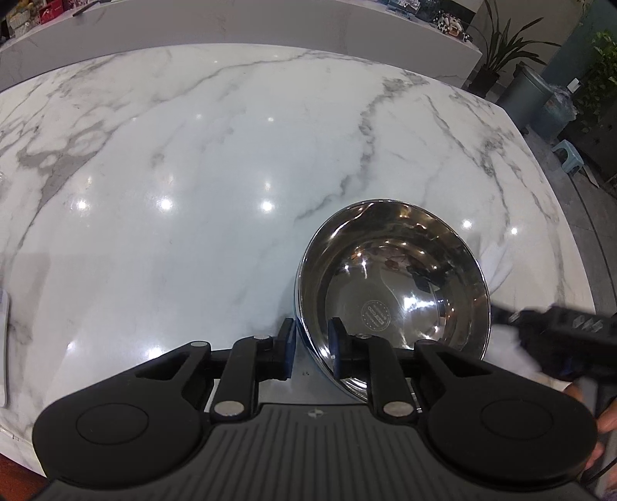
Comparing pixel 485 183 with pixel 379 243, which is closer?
pixel 379 243

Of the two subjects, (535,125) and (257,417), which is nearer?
(257,417)

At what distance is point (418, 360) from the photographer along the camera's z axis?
8.5 centimetres

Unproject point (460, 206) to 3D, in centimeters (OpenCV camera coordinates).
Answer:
(17.6, -6.0, 31.0)

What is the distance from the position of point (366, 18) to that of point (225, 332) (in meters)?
1.457

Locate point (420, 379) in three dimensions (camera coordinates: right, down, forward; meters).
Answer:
(0.034, 0.039, 0.082)

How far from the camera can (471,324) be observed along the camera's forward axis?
187 mm

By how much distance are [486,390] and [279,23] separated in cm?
148.2

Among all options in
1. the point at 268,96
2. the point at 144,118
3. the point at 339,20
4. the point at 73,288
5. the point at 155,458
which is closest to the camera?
the point at 155,458

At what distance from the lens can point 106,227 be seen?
208 mm

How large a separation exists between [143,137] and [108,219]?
107 millimetres

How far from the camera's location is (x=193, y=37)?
0.996 meters

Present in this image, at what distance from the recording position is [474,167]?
0.355 m

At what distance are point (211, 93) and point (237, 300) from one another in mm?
266

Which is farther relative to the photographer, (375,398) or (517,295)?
(517,295)

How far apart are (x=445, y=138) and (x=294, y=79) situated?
234 mm

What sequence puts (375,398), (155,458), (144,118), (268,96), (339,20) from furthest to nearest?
(339,20) → (268,96) → (144,118) → (375,398) → (155,458)

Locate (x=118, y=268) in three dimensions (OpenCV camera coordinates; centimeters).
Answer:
(-16.0, 1.0, 19.7)

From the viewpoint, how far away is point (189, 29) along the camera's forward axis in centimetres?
94.8

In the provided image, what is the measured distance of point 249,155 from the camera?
27.2 centimetres

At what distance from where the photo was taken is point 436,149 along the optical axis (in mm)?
347

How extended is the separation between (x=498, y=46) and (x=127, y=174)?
191.5 cm

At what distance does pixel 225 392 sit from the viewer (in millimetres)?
66
